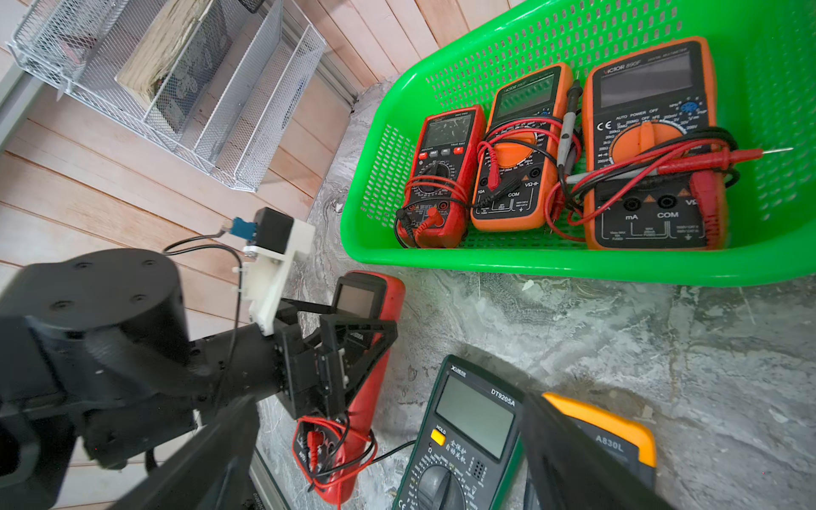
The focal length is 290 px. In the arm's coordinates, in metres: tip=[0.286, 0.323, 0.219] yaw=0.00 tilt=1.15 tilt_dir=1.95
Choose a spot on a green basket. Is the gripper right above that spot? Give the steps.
Green basket: at (552, 266)
Spot straight below the gripper: (556, 430)
Offset right in the picture ≈ 0.045 m
Offset up in the picture ≈ 0.083 m
Picture right, in the arm's axes = (cos(yaw), sin(yaw)) = (cos(0.00), sin(0.00)) = (1.000, 0.000)
Picture up, in the arm's axes = (-sin(yaw), cos(yaw)) = (0.000, 1.000)
Move = offset right * picture right + offset up * picture up = 0.045 * (1.000, 0.000) + 0.083 * (0.000, 1.000) = (0.045, 0.083) m
Goal = tip + move = (0.286, 0.323) + (0.045, 0.083) = (0.331, 0.406) m
Distance to move = sqrt(0.045^2 + 0.083^2) = 0.094 m
Lined up (within 0.02 m)? 0.094 >= 0.02, so no
